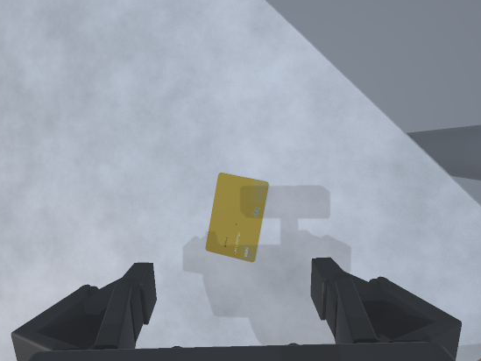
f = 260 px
**Which direction and how far sideways to align the fingertips with the card? Answer in mm. Use a full sentence.**
Laterally, the card lies away from the gripper tips by 8 millimetres right.

**how far should the hand go to the side and up or down to be in front of point (x=166, y=134)
Answer in mm. Use a full sentence.**
For the TCP to aim directly at point (x=166, y=134), the required in-plane correction is 70 millimetres left and 49 millimetres up.

**At what distance from the camera does the card appear? Answer in mm. Use a full sentence.**
The scene depth at the card is 271 millimetres.

**gripper pushed 90 millimetres where it points... still short of point (x=166, y=134)? (yes/no)**
yes

**Work out how far left or right point (x=342, y=198) is from the claw. Answer in mm. Use a full sentence.**
Relative to the jaws, the side-to-side position of point (x=342, y=198) is 110 millimetres right.

**In this image, is point (x=478, y=272) less than 550 millimetres from the tips of the fingers? (yes/no)**
yes

